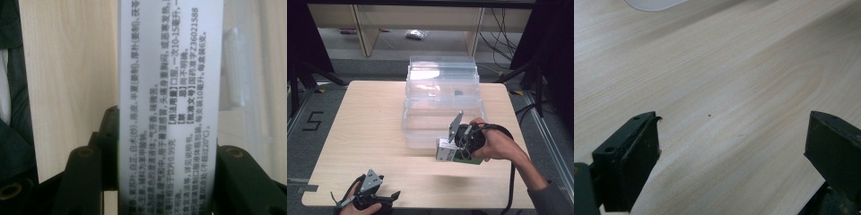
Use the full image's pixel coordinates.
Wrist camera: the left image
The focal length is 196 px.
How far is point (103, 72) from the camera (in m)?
0.25
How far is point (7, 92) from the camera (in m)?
0.32
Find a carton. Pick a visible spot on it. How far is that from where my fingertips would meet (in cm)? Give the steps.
Where the fingertips would meet: at (145, 118), depth ≈ 11.2 cm
Carton: at (170, 67), depth ≈ 6.1 cm
Ahead = object depth − fingertip depth = 6.1 − 11.2 = -5.1 cm
Right of the fingertips ≈ 0.4 cm
Down from the fingertips ≈ -1.9 cm
Total distance = √(ahead² + right² + down²) = √((-5.1)² + 0.4² + (-1.9)²) = 5.5 cm
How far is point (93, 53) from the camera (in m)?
0.24
